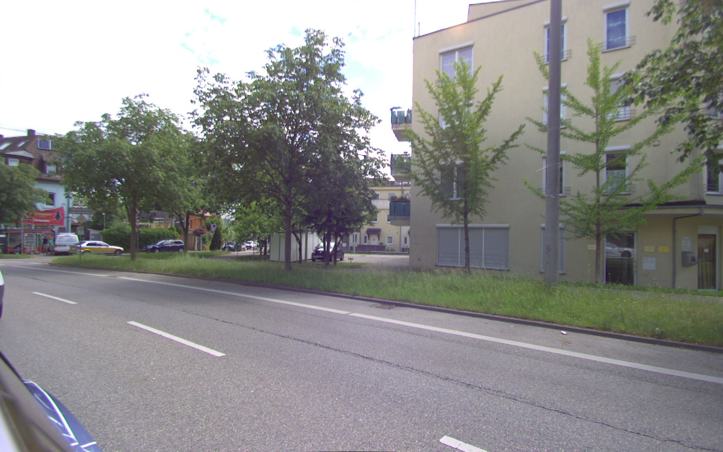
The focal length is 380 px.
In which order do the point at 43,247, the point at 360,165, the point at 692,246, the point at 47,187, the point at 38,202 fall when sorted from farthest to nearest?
the point at 47,187
the point at 43,247
the point at 38,202
the point at 692,246
the point at 360,165

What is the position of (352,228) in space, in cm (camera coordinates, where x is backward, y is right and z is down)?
(-2247, -21, 23)

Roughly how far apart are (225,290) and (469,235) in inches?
469

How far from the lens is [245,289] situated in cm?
1158

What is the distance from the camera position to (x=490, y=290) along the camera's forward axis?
9.25 meters

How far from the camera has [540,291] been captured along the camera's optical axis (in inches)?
355

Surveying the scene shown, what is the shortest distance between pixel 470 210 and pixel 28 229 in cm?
4463

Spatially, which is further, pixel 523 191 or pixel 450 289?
pixel 523 191

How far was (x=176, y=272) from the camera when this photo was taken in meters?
15.9

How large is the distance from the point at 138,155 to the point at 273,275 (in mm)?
10410

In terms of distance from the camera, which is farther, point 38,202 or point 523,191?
point 38,202

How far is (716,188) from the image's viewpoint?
14.6m

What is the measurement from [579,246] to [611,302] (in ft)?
29.7

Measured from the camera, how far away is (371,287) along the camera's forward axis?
10426mm

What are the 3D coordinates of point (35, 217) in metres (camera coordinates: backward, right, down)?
(-33.60, -28.63, -0.67)

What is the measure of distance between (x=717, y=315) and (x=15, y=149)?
185ft

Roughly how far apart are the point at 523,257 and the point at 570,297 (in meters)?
9.11

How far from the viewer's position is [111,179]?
2013 cm

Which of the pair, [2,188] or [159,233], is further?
[159,233]

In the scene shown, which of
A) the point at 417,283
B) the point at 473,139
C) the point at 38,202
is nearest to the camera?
the point at 417,283

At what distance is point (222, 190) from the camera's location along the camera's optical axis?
16687mm

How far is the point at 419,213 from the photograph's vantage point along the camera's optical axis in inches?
777

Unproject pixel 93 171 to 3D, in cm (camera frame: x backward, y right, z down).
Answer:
(-1766, -1231, -241)
